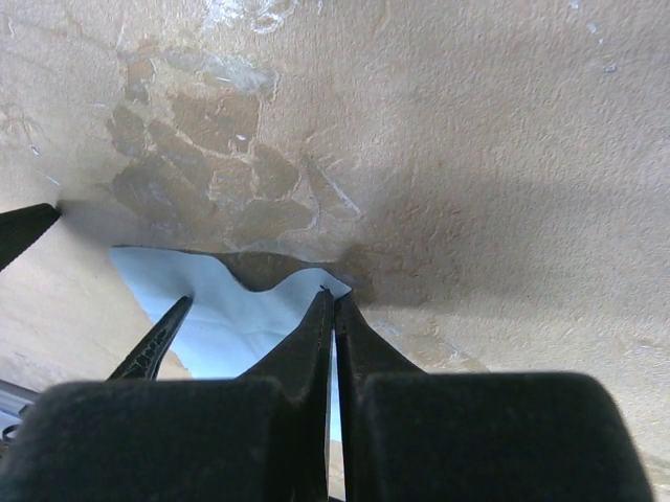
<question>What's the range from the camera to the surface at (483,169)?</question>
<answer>The camera is 3.9in from the surface at (483,169).</answer>
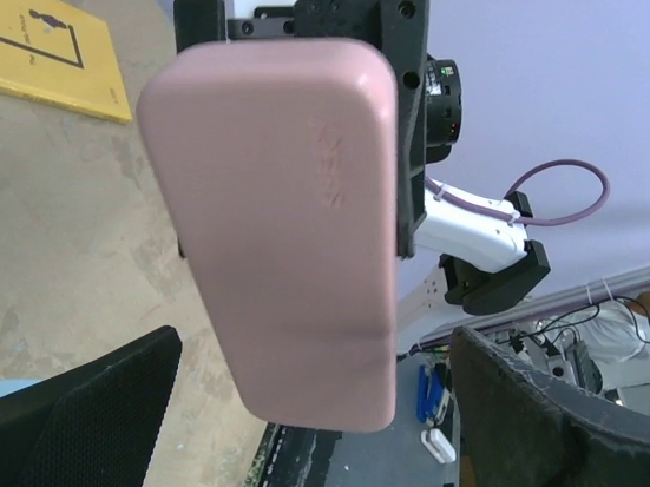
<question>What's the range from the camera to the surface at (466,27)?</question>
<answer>The camera is 28.5in from the surface at (466,27).</answer>
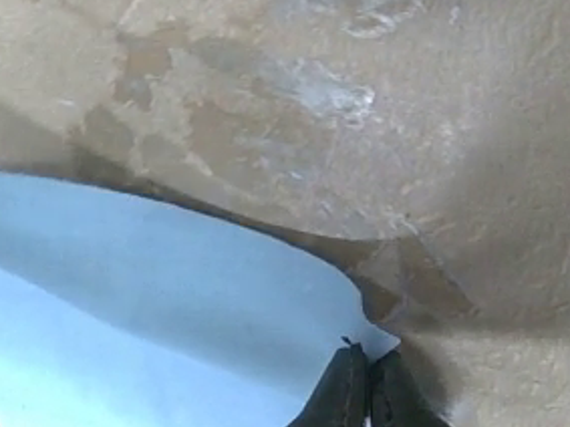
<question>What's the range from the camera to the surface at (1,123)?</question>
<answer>The camera is 7.0in from the surface at (1,123).</answer>
